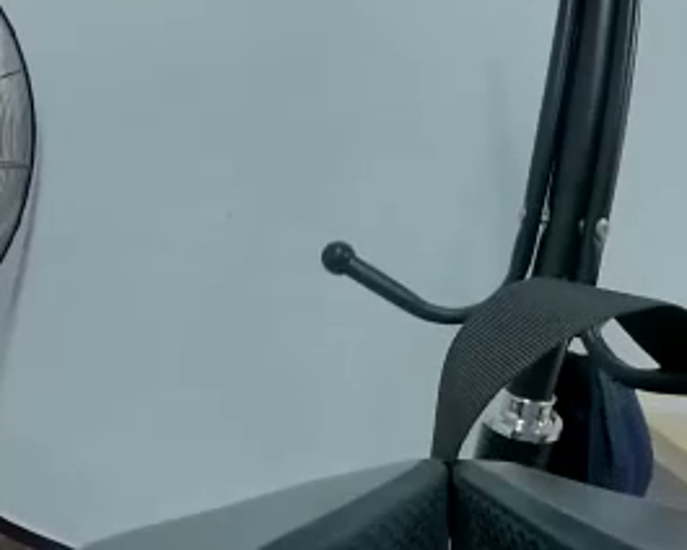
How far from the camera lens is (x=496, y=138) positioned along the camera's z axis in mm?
753

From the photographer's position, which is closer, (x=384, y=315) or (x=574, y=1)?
(x=574, y=1)

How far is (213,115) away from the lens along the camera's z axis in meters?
0.786

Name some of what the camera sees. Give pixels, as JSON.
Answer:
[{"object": "black strap", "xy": [532, 335]}]

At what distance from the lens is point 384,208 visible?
0.785m

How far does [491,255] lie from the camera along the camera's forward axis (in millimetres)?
785

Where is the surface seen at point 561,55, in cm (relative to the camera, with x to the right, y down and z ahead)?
(12.4, -13.5, 19.2)

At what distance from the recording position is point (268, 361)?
0.839 meters

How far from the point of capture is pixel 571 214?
0.625 ft

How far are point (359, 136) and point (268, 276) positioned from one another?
13.19 inches

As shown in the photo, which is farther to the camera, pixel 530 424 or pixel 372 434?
pixel 372 434

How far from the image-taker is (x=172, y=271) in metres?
0.829

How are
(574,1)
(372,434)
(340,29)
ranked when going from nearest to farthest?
1. (574,1)
2. (340,29)
3. (372,434)

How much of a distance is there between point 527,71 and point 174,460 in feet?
3.908

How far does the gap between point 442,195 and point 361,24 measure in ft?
1.314

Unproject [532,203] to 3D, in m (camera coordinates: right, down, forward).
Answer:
(0.107, -0.042, 0.205)

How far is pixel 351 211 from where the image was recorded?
78.9 centimetres

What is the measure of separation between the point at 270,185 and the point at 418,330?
0.423 m
